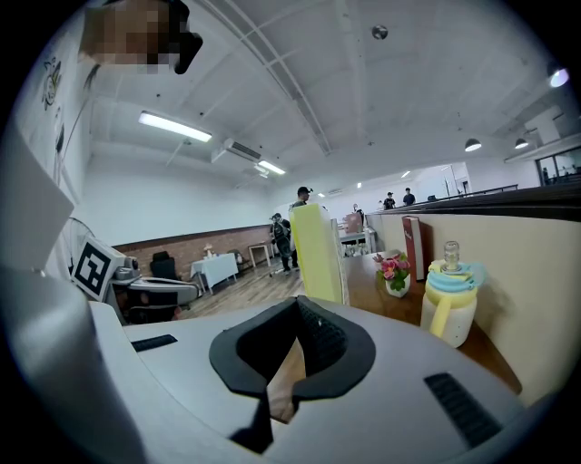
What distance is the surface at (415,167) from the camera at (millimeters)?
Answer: 3379 mm, roughly.
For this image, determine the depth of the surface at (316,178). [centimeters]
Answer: Roughly 494.6 cm.
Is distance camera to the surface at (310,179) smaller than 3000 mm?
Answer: No.
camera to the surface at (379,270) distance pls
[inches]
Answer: The surface at (379,270) sits about 23.8 in away.
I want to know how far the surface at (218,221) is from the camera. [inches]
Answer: Looks like 140.6 in.
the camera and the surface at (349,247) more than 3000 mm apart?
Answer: No.
